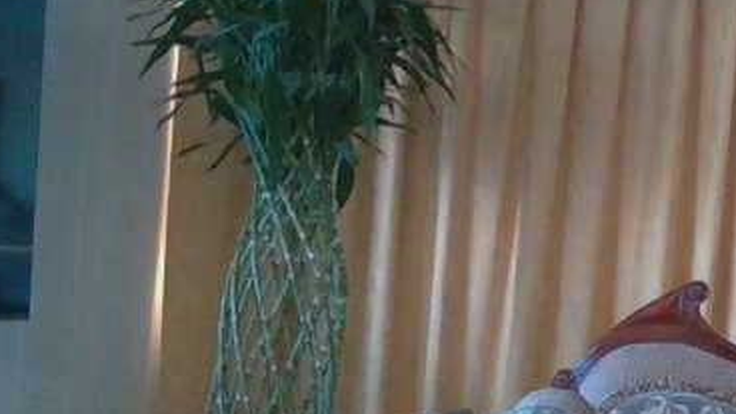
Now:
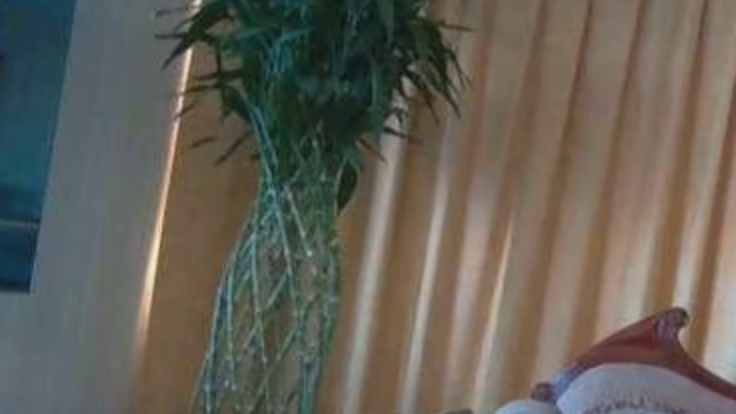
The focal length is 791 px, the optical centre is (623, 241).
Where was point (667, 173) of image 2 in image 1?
[675, 141]
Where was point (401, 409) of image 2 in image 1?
[422, 407]
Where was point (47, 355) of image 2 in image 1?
[59, 379]
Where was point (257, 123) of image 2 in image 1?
[244, 125]
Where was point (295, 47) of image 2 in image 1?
[274, 41]
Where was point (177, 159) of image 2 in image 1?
[172, 169]
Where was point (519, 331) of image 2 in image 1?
[536, 317]
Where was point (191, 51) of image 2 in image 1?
[173, 56]
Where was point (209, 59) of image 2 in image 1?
[190, 63]
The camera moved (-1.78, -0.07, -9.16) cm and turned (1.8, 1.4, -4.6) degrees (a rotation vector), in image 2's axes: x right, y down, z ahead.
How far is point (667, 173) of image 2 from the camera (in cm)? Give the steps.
Match in image 1: (675, 141)
Lens distortion: small
Without the rotation = (675, 141) rotated by (-1.8, -1.4, 4.6) degrees = (662, 170)
Shift in x = 662 - 667 = -5 px, too small to triangulate
Depth by eye ≈ 264.5 cm
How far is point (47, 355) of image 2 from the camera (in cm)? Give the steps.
Match in image 1: (59, 379)
Lens distortion: too large to triangulate
Depth by eye ≈ 231.2 cm
